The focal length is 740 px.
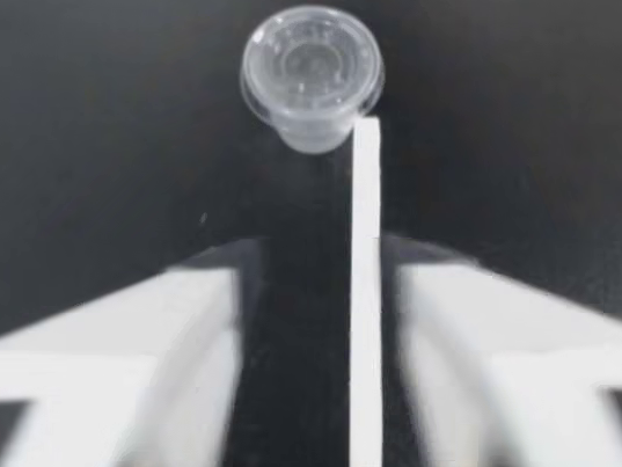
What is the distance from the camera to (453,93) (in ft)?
0.835

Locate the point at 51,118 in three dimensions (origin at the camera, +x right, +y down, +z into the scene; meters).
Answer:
(-0.089, -0.040, 0.256)

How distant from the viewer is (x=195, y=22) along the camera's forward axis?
0.894 feet

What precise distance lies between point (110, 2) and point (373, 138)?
4.53 inches

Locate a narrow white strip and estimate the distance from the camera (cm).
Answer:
(365,290), 22.6 cm

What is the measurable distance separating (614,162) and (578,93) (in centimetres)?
2.9

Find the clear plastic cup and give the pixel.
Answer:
[312,77]

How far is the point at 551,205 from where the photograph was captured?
0.234 meters

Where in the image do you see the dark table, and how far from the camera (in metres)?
(77,116), 0.257 metres

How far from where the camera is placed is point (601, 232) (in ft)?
0.751

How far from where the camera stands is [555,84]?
254 mm

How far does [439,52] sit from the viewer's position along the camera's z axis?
26.2 centimetres

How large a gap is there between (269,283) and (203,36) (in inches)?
3.94

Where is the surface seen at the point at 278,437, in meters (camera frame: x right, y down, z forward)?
(-0.009, 0.057, 0.209)

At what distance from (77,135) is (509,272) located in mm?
150

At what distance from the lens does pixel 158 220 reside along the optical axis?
0.238 metres

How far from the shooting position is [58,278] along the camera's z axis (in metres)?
0.231
